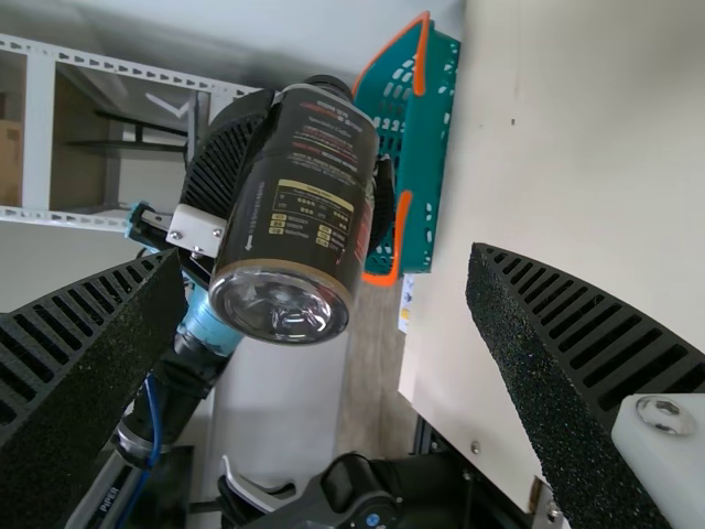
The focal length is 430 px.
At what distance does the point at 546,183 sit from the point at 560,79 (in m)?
0.10

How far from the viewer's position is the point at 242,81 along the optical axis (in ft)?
4.49

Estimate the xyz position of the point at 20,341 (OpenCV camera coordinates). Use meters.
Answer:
(-0.058, 0.013, 0.074)

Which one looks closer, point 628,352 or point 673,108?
point 628,352

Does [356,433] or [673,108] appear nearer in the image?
[673,108]

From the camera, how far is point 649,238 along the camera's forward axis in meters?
0.31

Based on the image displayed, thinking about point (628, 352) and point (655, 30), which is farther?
point (655, 30)

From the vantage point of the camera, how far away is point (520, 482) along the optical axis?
16.30 inches

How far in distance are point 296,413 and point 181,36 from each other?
253.5 cm

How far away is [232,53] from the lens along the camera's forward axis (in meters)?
1.14

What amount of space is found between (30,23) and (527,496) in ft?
4.90

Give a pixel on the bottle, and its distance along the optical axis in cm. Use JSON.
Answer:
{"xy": [303, 198], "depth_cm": 17.3}

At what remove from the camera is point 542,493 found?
0.39m

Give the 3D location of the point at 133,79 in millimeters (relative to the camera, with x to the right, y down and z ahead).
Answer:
(-543, -455, 1060)

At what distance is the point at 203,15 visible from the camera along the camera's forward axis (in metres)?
0.93

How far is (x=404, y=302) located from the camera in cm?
127.1

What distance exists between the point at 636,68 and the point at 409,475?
1.489 feet

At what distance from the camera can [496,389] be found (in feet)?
1.50
